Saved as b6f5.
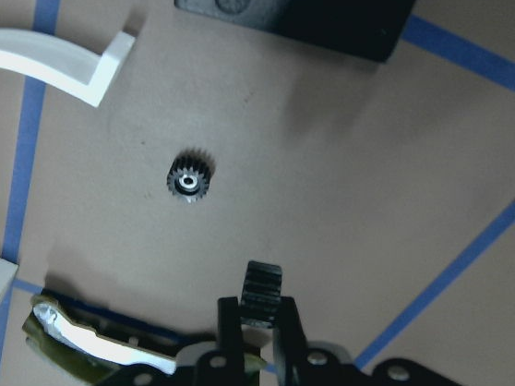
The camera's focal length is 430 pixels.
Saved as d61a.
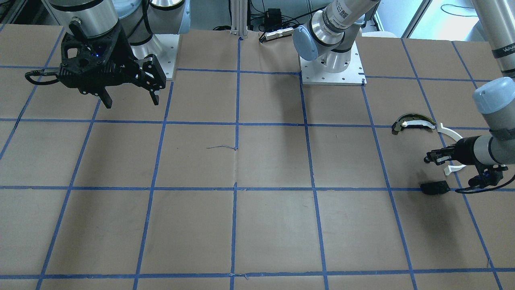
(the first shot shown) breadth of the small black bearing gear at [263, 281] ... 1.3 centimetres
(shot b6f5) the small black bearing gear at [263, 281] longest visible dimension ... 2.2 centimetres
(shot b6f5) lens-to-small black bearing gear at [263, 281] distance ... 15.1 centimetres
